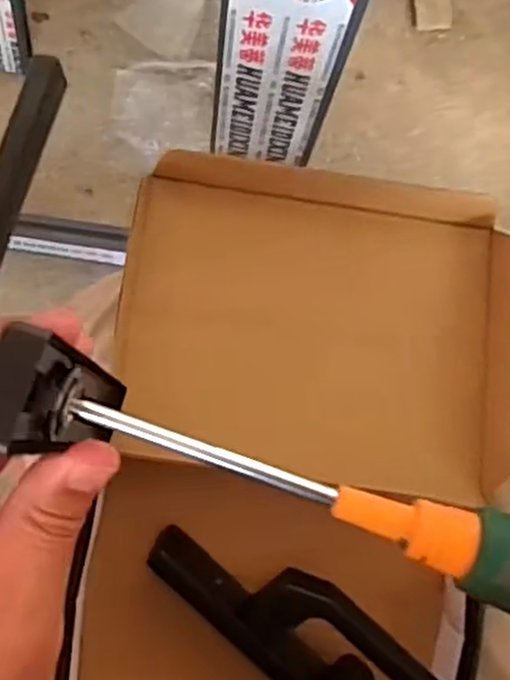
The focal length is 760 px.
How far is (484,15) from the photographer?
41.36 inches

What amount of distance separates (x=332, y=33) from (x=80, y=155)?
1.986 ft

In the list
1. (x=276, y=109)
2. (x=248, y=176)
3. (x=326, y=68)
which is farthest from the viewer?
(x=276, y=109)

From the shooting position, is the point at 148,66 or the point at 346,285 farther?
the point at 148,66

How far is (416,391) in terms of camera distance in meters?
0.405

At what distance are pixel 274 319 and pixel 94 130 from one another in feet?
2.113

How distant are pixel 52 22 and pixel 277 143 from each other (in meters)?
0.609

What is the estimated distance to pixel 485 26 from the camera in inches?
41.17

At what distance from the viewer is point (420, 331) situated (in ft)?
1.319

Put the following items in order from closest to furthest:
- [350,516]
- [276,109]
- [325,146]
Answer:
[350,516]
[276,109]
[325,146]

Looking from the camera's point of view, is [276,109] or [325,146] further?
[325,146]

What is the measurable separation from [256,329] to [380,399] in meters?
0.074

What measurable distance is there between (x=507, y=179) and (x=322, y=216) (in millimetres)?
687

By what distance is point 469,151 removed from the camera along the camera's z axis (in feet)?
3.274

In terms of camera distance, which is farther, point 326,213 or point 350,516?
point 326,213

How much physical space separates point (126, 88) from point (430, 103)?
1.315 ft

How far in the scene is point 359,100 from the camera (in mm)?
984

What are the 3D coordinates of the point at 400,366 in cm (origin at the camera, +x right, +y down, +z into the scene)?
(7.4, 1.3, 40.6)

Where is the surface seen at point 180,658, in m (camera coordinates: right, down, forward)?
(-0.041, 0.170, 0.415)

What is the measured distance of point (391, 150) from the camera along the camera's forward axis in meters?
0.967

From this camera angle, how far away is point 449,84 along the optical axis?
1027 mm

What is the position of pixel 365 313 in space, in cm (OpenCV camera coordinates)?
(5.7, -1.4, 40.5)

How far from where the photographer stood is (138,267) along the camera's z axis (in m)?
0.383
